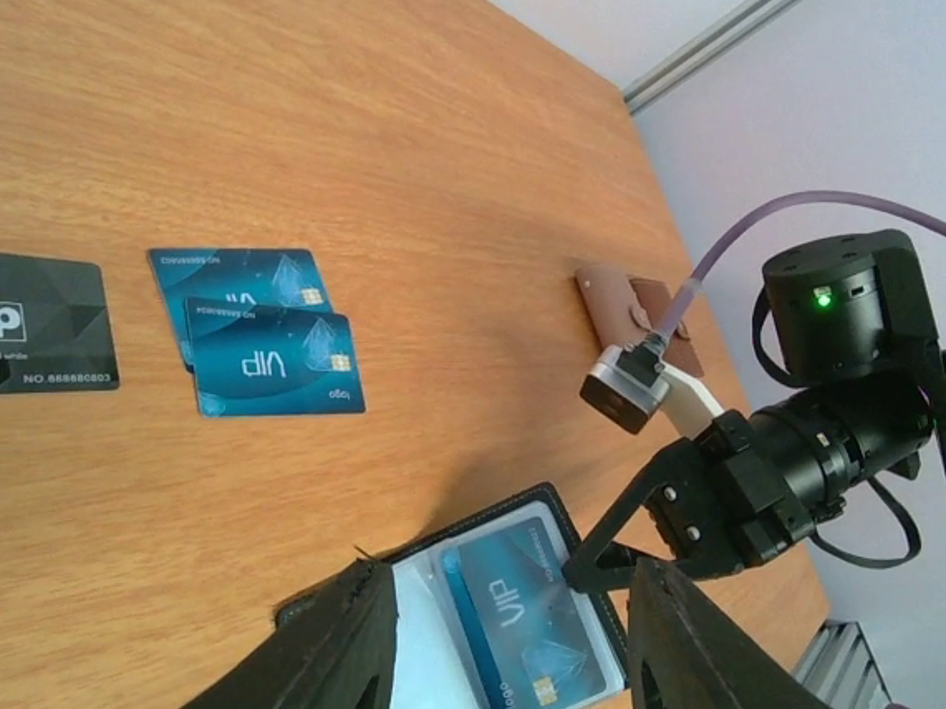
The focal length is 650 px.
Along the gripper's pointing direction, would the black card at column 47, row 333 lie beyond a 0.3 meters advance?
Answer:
no
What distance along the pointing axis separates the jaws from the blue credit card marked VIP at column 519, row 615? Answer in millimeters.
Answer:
152 millimeters
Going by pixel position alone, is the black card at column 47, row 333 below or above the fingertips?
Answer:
above
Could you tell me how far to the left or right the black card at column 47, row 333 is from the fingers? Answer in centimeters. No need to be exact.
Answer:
left 17 centimeters
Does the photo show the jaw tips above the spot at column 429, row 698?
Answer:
yes
